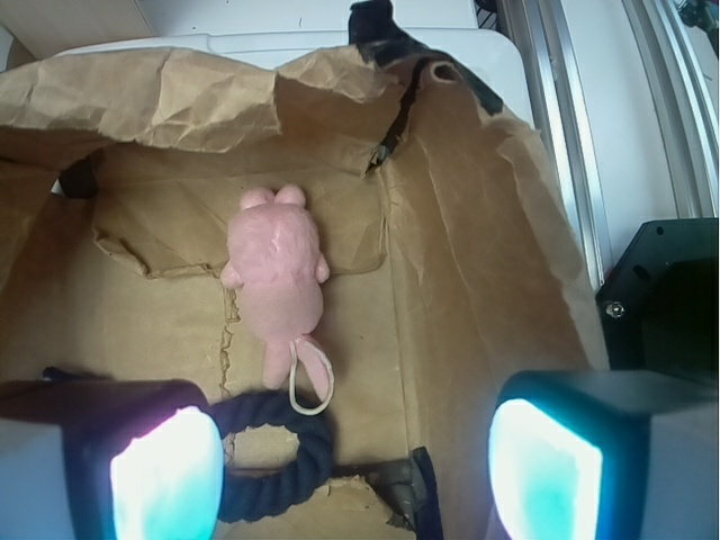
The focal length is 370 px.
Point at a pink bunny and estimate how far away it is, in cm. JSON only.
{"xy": [277, 270], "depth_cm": 15.6}
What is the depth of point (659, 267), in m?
0.19
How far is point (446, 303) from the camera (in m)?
0.17
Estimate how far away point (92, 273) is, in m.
0.18
